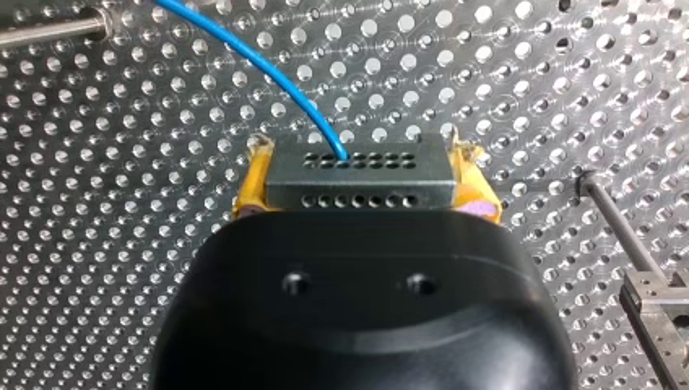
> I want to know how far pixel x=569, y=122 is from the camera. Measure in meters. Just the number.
0.272
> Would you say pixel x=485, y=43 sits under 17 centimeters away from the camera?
no
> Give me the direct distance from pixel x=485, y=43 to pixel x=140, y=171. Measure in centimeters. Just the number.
23.4
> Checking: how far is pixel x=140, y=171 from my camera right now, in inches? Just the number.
13.0
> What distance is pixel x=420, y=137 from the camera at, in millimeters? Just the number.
288
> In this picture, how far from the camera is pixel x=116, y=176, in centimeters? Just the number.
33.6
